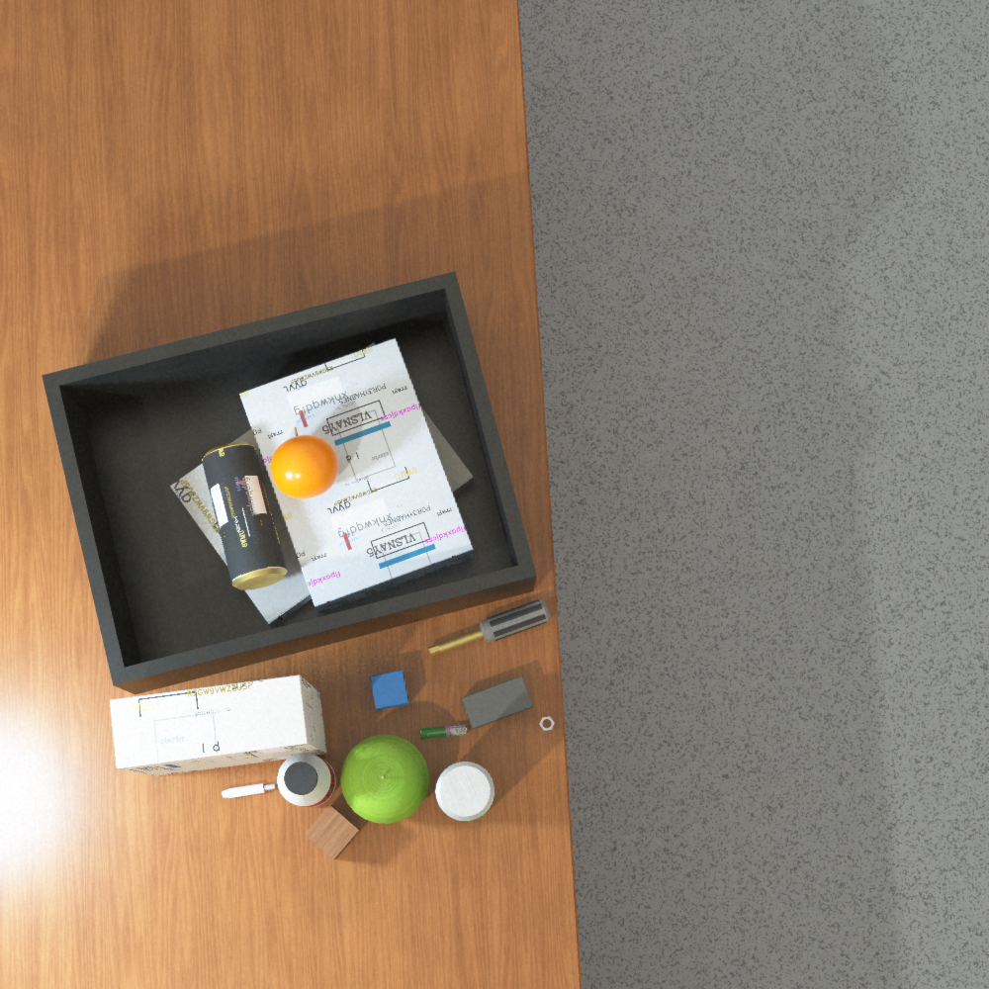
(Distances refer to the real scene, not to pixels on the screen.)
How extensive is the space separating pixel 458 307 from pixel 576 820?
2.895ft

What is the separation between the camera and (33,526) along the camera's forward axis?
1.984m

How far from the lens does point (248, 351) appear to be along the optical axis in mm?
1943

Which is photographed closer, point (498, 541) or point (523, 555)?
point (523, 555)

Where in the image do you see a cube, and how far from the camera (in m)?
(390, 689), 1.928 m

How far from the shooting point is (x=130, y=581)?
197.3 centimetres

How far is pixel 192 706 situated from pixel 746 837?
102.2cm

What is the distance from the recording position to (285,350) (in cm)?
197.4

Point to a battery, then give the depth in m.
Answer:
(443, 731), 1.942 m

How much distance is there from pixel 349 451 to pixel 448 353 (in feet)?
0.516

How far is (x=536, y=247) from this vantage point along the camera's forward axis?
2.669 meters

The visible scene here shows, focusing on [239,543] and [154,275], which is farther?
[154,275]

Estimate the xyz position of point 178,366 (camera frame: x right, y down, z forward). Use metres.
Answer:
(-0.303, -0.123, 1.930)

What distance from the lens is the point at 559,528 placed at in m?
2.606

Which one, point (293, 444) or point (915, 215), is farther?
point (915, 215)

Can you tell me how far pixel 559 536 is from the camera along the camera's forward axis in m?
2.604

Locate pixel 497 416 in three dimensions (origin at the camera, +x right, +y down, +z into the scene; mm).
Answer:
(3, -77, 2005)

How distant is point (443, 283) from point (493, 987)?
0.669 meters

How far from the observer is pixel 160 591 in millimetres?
1971
